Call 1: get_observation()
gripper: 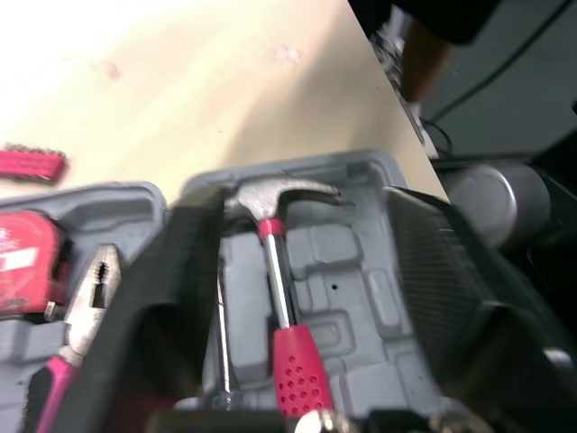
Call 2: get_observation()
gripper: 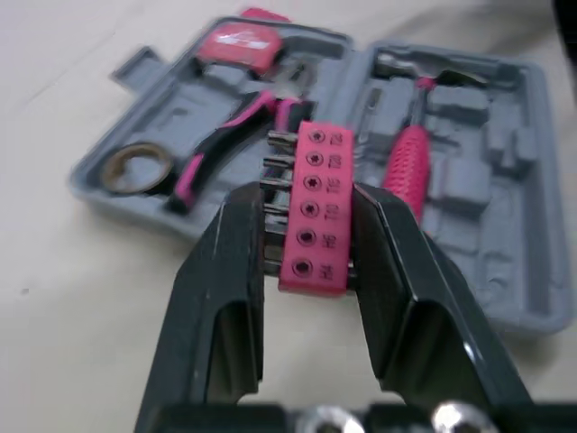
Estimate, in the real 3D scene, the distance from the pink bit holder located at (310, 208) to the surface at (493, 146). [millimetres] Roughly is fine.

189 millimetres

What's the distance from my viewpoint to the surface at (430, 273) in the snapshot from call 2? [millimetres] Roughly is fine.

61 millimetres

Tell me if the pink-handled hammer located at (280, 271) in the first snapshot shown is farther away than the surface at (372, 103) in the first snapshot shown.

no

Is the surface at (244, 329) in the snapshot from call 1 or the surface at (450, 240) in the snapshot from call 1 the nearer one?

the surface at (450, 240) in the snapshot from call 1

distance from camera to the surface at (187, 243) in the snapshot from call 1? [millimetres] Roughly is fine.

67 millimetres

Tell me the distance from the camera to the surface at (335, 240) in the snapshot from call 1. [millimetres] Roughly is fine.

186 millimetres

